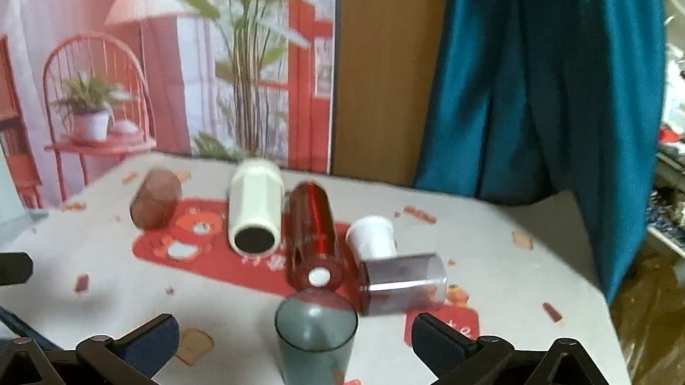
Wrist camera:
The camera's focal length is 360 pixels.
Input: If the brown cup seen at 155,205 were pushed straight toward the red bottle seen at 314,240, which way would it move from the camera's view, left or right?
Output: right
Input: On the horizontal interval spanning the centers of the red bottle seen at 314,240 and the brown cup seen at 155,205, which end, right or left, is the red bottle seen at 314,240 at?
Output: right
